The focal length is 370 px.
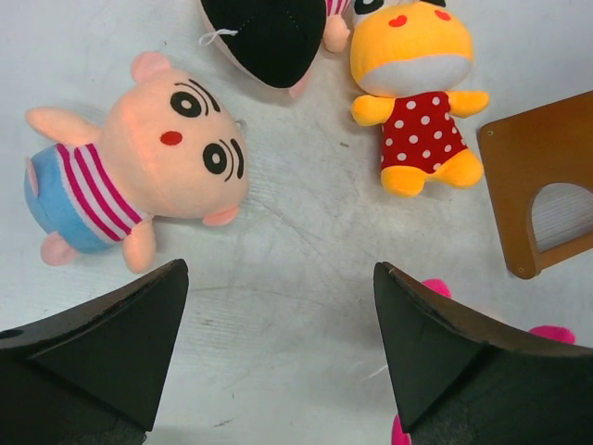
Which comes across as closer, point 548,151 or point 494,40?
point 548,151

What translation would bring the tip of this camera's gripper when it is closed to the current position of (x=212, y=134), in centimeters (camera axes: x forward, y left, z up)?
(11.7, 5.5, 8.4)

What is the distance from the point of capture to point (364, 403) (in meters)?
0.41

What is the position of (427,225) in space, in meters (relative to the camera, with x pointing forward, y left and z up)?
(0.420, -0.154, 0.001)

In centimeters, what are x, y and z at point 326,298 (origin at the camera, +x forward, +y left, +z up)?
(39.0, -3.4, -7.7)

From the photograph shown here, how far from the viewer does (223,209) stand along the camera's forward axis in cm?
29.0

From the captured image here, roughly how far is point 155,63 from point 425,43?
0.23 metres

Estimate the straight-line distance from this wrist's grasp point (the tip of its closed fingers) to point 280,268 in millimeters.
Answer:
228

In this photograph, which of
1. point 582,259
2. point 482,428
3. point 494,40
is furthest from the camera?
point 582,259

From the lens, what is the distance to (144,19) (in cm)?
33.4

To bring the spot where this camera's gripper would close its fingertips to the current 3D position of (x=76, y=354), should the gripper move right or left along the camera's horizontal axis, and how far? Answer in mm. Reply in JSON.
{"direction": "left", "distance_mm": 40}

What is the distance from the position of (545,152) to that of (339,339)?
283 millimetres

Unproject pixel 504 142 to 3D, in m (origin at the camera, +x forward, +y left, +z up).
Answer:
(0.399, -0.232, 0.093)

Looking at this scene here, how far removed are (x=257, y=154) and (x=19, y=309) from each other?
255mm

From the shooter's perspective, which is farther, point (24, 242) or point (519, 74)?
point (519, 74)

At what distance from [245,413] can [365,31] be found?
1.286 feet

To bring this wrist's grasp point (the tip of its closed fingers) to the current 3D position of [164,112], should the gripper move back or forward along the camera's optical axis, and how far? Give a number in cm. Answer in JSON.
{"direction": "forward", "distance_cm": 10.4}

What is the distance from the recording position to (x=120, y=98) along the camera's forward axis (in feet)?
0.86

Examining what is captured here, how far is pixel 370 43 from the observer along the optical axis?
0.33 metres

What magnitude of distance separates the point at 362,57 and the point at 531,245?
28.3 centimetres

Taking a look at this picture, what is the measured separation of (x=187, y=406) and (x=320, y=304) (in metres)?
0.17

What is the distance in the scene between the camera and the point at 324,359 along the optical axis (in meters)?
0.39

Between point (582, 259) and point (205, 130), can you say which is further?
point (582, 259)

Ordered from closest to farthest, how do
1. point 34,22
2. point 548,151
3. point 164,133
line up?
1. point 164,133
2. point 34,22
3. point 548,151

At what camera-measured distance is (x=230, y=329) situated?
14.35 inches

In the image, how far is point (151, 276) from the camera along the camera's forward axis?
0.12 metres

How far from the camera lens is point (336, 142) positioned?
0.39 metres
